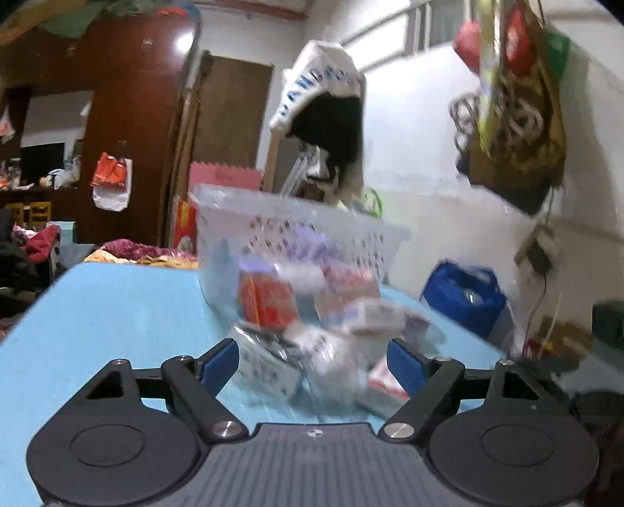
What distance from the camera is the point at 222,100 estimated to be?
2421mm

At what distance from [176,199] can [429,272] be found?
7.231ft

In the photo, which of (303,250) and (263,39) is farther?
(263,39)

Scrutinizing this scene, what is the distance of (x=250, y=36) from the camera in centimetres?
224.5

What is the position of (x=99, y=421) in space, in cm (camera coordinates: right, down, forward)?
(-5.0, 3.4, 4.8)

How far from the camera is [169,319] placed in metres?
0.268

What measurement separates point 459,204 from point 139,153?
227.0 centimetres

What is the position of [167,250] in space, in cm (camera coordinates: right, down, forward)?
(-67.6, -12.5, 123.8)

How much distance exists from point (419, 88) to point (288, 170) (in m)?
1.823

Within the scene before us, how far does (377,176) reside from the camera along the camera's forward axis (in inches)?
50.49

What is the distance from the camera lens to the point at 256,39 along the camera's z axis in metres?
2.280

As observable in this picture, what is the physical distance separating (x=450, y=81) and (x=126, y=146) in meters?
2.275

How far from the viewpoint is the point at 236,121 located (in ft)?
8.390

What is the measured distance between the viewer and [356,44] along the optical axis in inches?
53.35

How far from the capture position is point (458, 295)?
72.4cm

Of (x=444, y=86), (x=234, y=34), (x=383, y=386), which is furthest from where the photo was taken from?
(x=234, y=34)

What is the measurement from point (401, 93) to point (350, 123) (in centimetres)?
33.9

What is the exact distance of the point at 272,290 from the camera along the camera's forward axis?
295mm

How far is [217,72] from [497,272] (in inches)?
117.19

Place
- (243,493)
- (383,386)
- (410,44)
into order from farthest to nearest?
(410,44), (383,386), (243,493)

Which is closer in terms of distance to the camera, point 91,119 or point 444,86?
point 444,86

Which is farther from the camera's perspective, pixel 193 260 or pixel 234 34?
pixel 234 34

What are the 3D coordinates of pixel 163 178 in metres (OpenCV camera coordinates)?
(-1.224, -0.813, 2.074)
